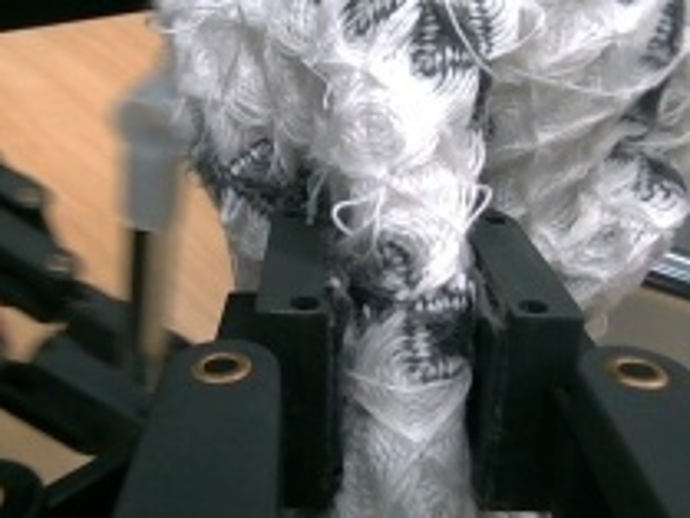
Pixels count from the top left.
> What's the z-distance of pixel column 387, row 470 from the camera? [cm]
8.2 cm
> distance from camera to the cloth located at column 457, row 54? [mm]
85 mm
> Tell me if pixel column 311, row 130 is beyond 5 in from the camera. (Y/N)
N
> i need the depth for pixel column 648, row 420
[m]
0.066 m
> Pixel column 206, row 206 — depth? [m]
0.413 m
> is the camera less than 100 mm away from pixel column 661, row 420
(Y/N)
Y
